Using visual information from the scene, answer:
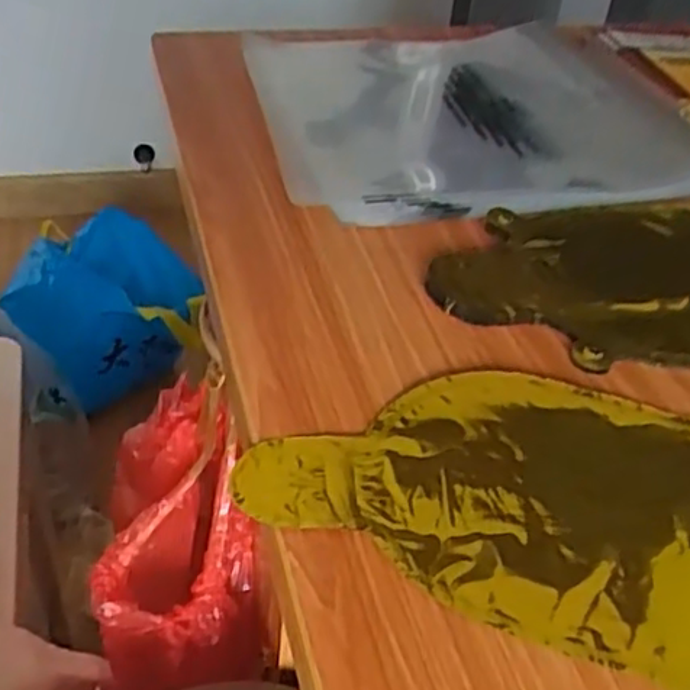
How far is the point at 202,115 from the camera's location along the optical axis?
1.555 feet

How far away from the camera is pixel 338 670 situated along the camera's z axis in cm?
20.8

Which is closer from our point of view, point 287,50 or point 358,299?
point 358,299

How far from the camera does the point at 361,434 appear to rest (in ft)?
0.902

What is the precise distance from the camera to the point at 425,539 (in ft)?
0.796

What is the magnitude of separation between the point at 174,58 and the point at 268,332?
11.08 inches

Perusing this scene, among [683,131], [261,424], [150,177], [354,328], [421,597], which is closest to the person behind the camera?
[421,597]

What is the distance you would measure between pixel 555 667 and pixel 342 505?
0.242 feet

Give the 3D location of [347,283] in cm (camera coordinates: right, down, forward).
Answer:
(0.1, -2.4, 33.3)

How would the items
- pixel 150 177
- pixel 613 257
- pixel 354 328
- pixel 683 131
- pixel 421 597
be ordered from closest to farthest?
pixel 421 597
pixel 354 328
pixel 613 257
pixel 683 131
pixel 150 177

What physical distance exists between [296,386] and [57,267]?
3.511 ft

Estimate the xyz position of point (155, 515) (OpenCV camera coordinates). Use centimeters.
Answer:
(-10.9, 9.8, 47.9)

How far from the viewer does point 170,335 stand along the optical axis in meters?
1.240

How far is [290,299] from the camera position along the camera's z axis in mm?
329

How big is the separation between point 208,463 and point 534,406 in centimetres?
23.5

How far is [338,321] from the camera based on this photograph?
31.9 centimetres

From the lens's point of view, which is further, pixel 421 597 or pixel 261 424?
pixel 261 424

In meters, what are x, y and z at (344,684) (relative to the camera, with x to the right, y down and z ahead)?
(0.000, 0.085, 0.206)

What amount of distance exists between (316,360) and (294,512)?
0.074 m

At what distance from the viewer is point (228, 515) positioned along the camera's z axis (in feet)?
1.560

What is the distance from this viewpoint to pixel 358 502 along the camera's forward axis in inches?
9.89

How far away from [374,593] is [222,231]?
7.92 inches

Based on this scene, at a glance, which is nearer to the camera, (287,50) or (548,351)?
(548,351)
